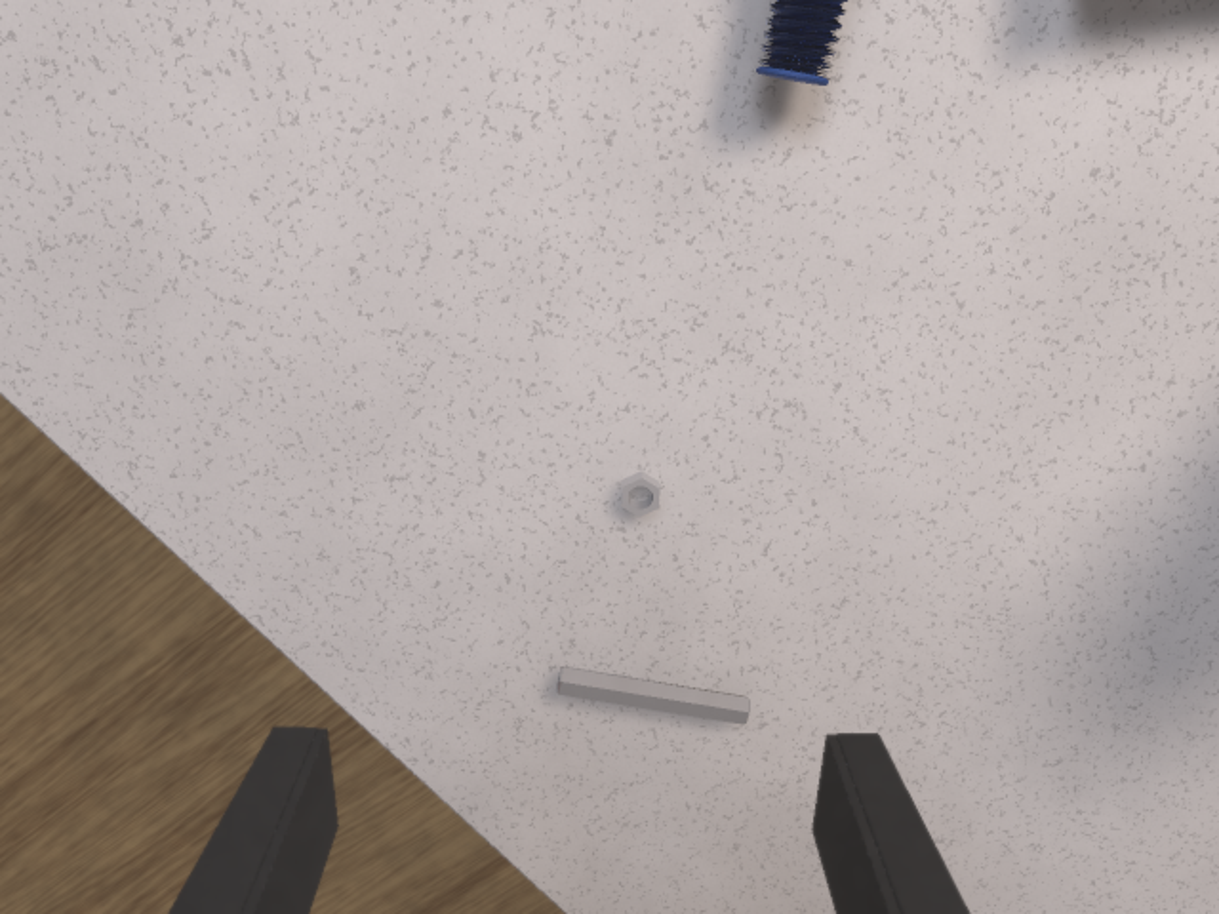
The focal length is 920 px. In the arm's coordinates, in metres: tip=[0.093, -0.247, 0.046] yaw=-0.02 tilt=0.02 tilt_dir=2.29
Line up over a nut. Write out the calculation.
Nut: pixel (648, 501)
Going straight down, the gripper lands at: (592, 440)
Error right in the picture ≈ 0.014 m
Error up in the picture ≈ -0.016 m
Picture right, in the arm's axes = (cos(yaw), sin(yaw)) = (cos(-0.02), sin(-0.02)) = (1.000, -0.020)
Picture up, in the arm's axes = (-sin(yaw), cos(yaw)) = (0.020, 1.000)
Move = error right × picture right + error up × picture up = 0.014 × (1.000, -0.020) + (-0.016) × (0.020, 1.000) = (0.014, -0.016) m
Goal = tip + move = (0.093, -0.247) + (0.014, -0.016) = (0.107, -0.263) m
Length of the move = √(0.014² + (-0.016)²) = 0.021 m
Already lined up (within 0.02 m)? 0.021 ≥ 0.02, so no
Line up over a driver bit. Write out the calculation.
Driver bit: pixel (654, 695)
Going straight down, the gripper lands at: (592, 440)
Error right in the picture ≈ 0.018 m
Error up in the picture ≈ -0.073 m
Picture right, in the arm's axes = (cos(yaw), sin(yaw)) = (cos(-0.02), sin(-0.02)) = (1.000, -0.020)
Picture up, in the arm's axes = (-sin(yaw), cos(yaw)) = (0.020, 1.000)
Move = error right × picture right + error up × picture up = 0.018 × (1.000, -0.020) + (-0.073) × (0.020, 1.000) = (0.017, -0.073) m
Goal = tip + move = (0.093, -0.247) + (0.017, -0.073) = (0.110, -0.320) m
Length of the move = √(0.017² + (-0.073)²) = 0.075 m
Already lined up (within 0.02 m)? 0.075 ≥ 0.02, so no
